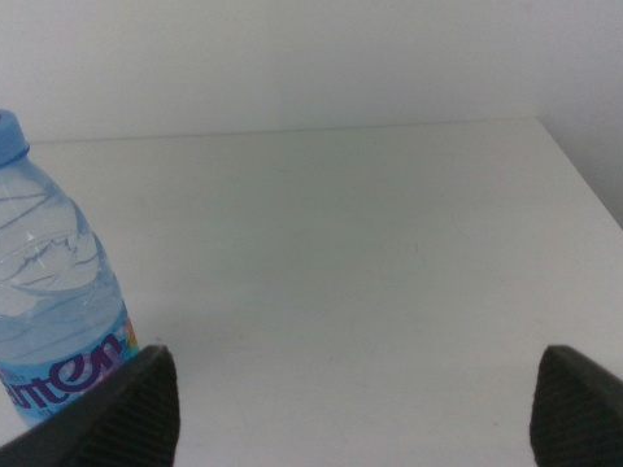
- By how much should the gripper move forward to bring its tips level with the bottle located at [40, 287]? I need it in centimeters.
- 12.5 cm in the pointing direction.
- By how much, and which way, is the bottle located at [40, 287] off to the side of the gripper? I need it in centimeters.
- I'd say 12.7 cm left.
